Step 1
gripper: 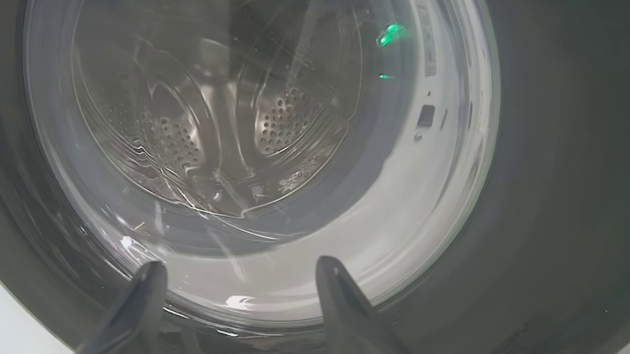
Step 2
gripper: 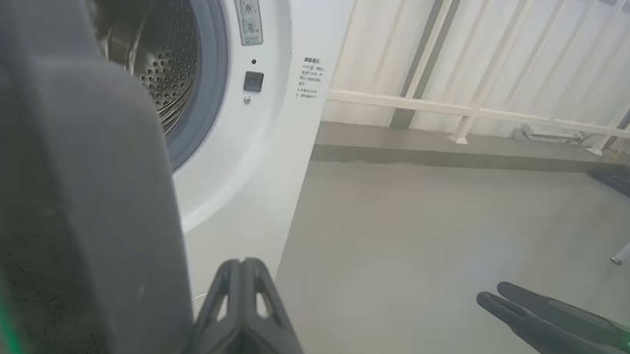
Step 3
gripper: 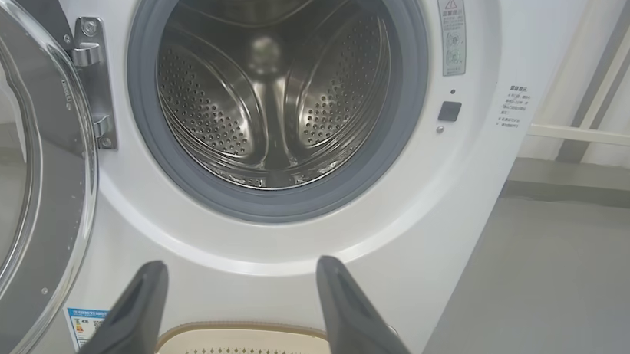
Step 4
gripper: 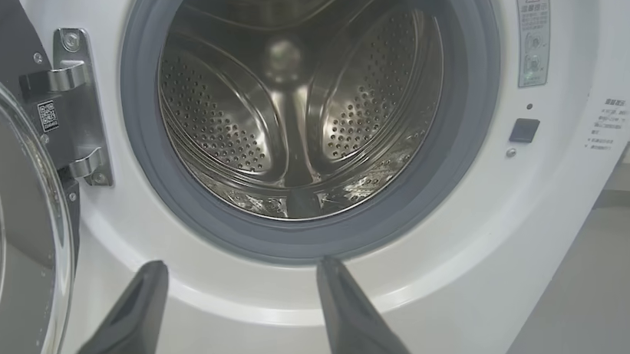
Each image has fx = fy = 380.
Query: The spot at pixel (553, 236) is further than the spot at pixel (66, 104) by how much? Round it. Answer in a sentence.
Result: The depth gap between the spot at pixel (66, 104) and the farther spot at pixel (553, 236) is 0.14 m.
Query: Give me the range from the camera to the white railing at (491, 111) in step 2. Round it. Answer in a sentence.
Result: From the lens, the white railing at (491, 111) in step 2 is about 1.71 m away.
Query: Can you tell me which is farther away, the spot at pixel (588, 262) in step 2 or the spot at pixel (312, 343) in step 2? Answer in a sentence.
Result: Comparing the spot at pixel (588, 262) in step 2 with the spot at pixel (312, 343) in step 2, the object at greater depth is the spot at pixel (588, 262) in step 2.
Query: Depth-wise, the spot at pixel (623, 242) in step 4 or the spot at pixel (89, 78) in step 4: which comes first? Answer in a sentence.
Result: Of the spot at pixel (623, 242) in step 4 and the spot at pixel (89, 78) in step 4, the lower depth value goes to the spot at pixel (89, 78) in step 4.
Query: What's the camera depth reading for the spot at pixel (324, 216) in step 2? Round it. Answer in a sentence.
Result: Along the camera's viewing axis, the spot at pixel (324, 216) in step 2 is 1.13 m out.
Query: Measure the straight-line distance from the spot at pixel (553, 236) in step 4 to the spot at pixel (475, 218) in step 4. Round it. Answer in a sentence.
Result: distance from the spot at pixel (553, 236) in step 4 to the spot at pixel (475, 218) in step 4 is roughly 0.08 m
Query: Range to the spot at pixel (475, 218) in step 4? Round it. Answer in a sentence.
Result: From the lens, the spot at pixel (475, 218) in step 4 is about 0.41 m away.
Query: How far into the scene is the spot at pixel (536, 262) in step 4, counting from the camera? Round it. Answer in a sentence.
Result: Looking through the camera, the spot at pixel (536, 262) in step 4 is about 0.43 m away.
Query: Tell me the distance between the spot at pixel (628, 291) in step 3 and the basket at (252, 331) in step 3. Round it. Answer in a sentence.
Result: The 3D distance between the spot at pixel (628, 291) in step 3 and the basket at (252, 331) in step 3 comes to 0.98 m.
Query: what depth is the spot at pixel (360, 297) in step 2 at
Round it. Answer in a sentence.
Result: The range from the camera to the spot at pixel (360, 297) in step 2 is 0.85 m.
